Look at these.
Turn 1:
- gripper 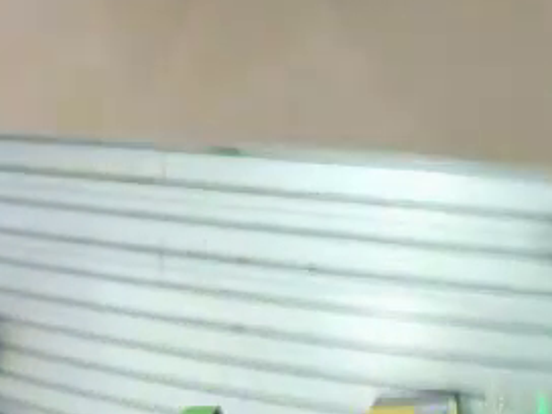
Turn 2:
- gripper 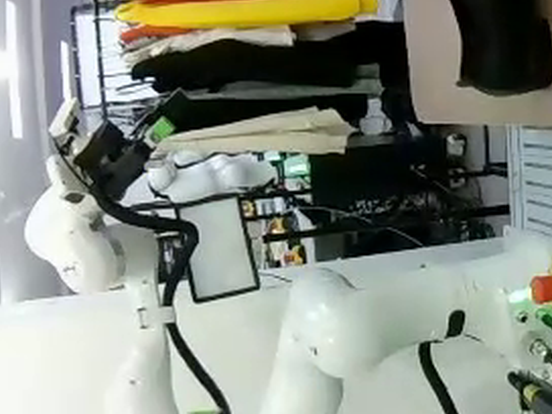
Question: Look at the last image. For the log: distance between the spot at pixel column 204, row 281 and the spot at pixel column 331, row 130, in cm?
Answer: 109.2

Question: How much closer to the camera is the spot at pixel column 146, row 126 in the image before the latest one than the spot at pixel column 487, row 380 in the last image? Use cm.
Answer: 86.6

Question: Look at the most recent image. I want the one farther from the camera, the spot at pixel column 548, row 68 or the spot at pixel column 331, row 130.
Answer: spot at pixel column 331, row 130

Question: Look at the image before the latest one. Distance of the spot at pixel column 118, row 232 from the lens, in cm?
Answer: 66.2

